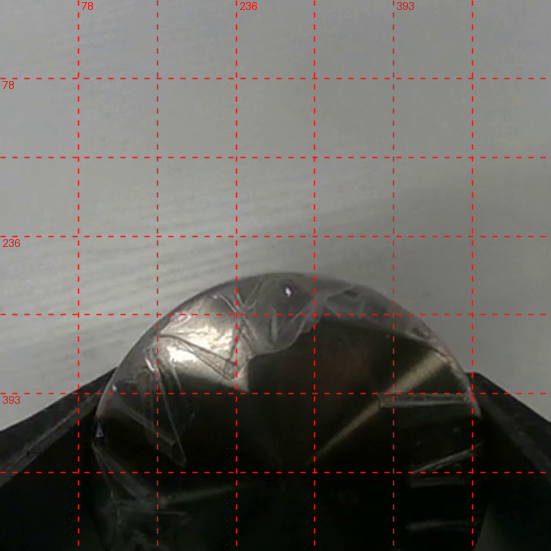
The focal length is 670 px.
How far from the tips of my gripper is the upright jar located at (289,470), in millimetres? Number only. 44
